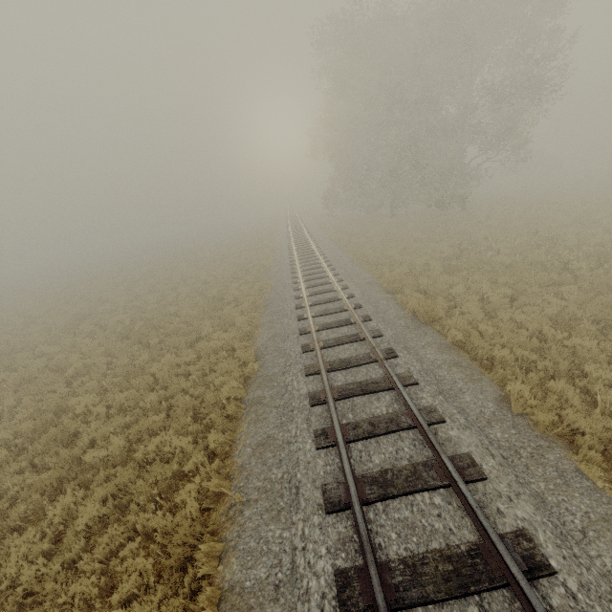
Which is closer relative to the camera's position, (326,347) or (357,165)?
(326,347)

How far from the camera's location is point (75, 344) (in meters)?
15.0

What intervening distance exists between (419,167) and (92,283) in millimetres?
31166

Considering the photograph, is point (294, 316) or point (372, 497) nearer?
point (372, 497)

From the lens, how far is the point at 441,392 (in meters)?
6.61

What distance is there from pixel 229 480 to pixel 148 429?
10.2ft

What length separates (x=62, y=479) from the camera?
22.2 ft

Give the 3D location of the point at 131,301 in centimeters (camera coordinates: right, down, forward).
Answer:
(-1137, -28, 1994)

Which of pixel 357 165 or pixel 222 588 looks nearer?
pixel 222 588

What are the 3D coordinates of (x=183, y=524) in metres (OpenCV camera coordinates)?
(-2.02, 3.59, 5.03)

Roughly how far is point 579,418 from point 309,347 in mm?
6197

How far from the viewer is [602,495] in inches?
169

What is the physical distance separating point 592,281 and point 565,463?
8.87 meters

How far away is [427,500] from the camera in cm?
450

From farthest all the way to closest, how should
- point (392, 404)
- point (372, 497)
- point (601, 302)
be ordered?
point (601, 302) → point (392, 404) → point (372, 497)

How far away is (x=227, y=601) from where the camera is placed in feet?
13.1

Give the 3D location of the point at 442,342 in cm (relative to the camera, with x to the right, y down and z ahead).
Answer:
(387, 105, 870)

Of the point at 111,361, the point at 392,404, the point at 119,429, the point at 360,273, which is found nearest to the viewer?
the point at 392,404

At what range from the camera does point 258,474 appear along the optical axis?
567 centimetres

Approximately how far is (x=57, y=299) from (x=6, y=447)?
21.5 m

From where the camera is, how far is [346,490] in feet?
15.8

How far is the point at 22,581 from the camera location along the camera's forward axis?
4.75 meters
